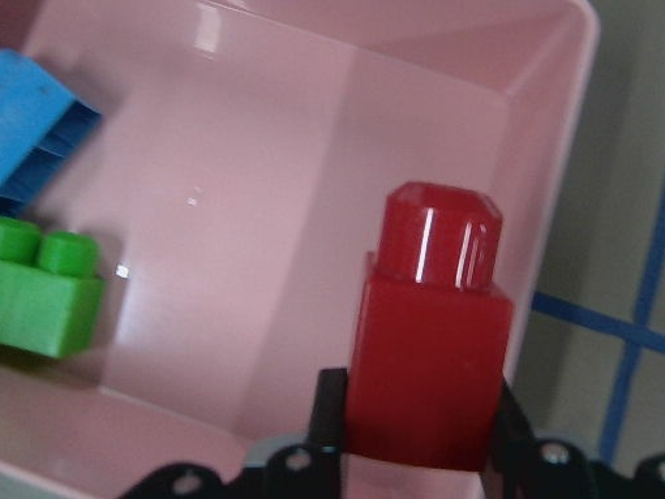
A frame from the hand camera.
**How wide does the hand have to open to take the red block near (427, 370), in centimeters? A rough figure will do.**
3 centimeters

